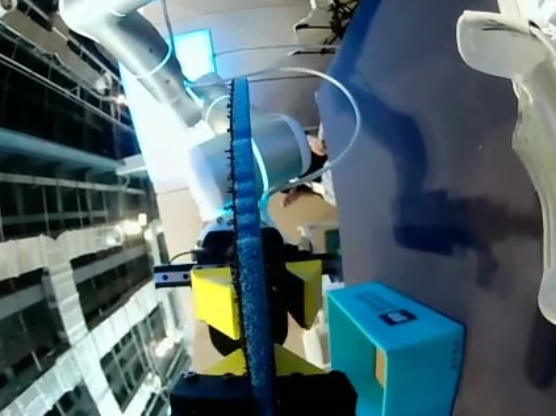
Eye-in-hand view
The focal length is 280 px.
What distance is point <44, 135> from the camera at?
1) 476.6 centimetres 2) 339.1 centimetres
2
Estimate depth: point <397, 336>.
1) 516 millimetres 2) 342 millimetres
2
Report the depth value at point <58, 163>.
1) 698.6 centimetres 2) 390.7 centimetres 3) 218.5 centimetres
2
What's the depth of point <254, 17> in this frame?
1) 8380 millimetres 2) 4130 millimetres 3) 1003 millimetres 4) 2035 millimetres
4
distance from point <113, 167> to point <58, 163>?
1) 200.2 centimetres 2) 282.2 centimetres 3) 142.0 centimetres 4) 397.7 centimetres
3
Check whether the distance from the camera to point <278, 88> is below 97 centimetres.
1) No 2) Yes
1
